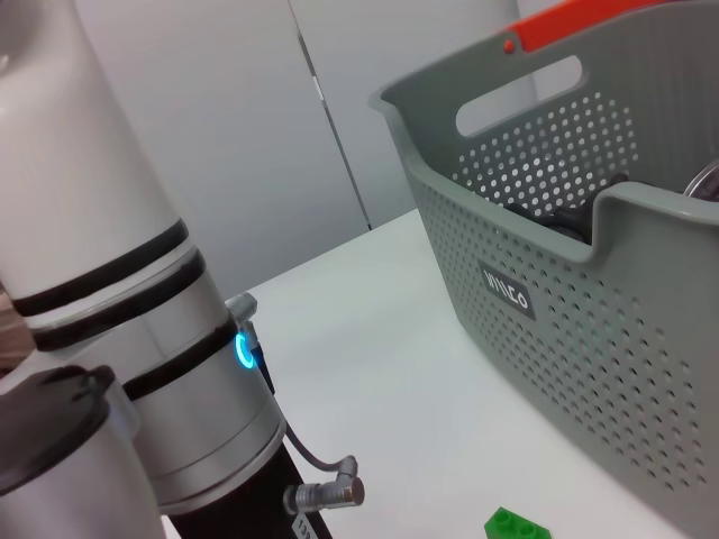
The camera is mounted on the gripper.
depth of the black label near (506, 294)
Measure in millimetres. 378 mm
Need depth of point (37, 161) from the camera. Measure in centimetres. 21.7 cm
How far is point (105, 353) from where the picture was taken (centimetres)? 23.6 cm
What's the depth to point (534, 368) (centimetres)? 39.0 cm
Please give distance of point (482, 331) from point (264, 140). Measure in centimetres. 42.6 cm
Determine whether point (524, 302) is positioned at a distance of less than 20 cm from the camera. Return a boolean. false
